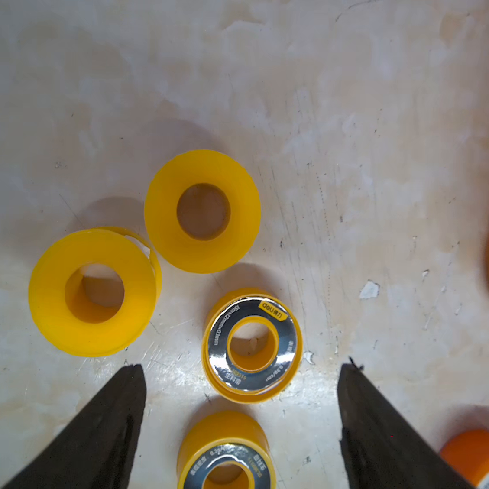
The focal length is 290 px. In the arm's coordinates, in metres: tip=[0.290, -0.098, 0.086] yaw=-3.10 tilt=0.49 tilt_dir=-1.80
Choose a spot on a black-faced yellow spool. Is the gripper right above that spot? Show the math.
Black-faced yellow spool: pixel (226, 444)
Where the gripper would land: (217, 322)
Gap right in the image ≈ 0.005 m
Gap up in the image ≈ -0.062 m
Image right, in the arm's axes = (cos(yaw), sin(yaw)) = (cos(-3.10), sin(-3.10)) = (-0.999, -0.042)
Image up, in the arm's axes = (-sin(yaw), cos(yaw)) = (0.042, -0.999)
Move = gap right × image right + gap up × image up = 0.005 × (-0.999, -0.042) + (-0.062) × (0.042, -0.999) = (-0.008, 0.062) m
New position = tip + move = (0.290, -0.098) + (-0.008, 0.062) = (0.282, -0.036) m
Distance to move = √((-0.008)² + 0.062²) = 0.063 m
Lined up (within 0.02 m)? 0.063 ≥ 0.02, so no
